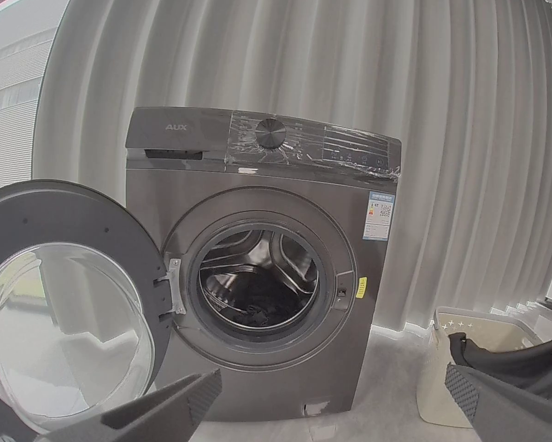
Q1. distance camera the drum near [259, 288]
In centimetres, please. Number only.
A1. 78.7

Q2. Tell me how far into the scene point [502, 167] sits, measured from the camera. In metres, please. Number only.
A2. 0.960

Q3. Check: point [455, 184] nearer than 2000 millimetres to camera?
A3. Yes.

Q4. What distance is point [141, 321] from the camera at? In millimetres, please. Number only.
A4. 343

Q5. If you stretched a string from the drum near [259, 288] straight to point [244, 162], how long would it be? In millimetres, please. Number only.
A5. 463

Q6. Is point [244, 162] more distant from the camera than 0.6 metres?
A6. No.

